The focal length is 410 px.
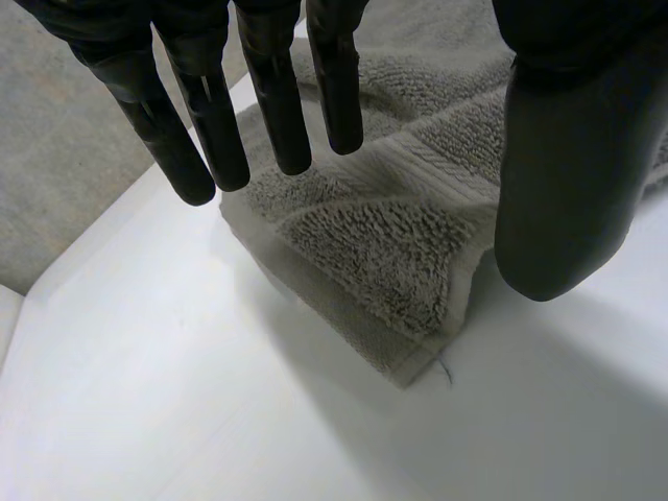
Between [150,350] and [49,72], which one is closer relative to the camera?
[150,350]

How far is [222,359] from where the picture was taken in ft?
0.709

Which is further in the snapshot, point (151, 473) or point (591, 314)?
point (151, 473)

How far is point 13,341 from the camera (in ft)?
1.546

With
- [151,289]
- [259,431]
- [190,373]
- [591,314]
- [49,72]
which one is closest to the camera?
[591,314]

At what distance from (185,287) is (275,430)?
14.6 cm

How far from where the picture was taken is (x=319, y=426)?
0.535 feet

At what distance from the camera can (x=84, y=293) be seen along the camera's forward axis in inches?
16.18

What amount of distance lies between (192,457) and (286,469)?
0.056 m

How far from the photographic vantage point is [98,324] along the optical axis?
33.9 cm

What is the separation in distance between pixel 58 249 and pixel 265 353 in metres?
0.554

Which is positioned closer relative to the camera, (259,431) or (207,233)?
(259,431)

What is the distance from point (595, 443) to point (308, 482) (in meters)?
0.097

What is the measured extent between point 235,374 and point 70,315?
0.933 feet

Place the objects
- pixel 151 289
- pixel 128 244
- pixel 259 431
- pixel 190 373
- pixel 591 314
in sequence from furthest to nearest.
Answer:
1. pixel 128 244
2. pixel 151 289
3. pixel 190 373
4. pixel 259 431
5. pixel 591 314

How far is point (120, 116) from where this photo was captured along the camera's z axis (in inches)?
23.02

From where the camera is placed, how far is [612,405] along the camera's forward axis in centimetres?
12.2

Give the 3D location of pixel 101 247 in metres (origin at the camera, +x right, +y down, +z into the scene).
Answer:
(-0.276, -0.007, 0.482)

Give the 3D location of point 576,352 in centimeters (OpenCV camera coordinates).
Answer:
(8.1, 3.3, 13.5)

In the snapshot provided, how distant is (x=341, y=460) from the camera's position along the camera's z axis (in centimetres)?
15.1

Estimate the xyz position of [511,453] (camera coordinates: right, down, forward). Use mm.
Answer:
(55, 62, 127)

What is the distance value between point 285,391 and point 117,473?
110mm

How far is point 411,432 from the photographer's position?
0.145 m
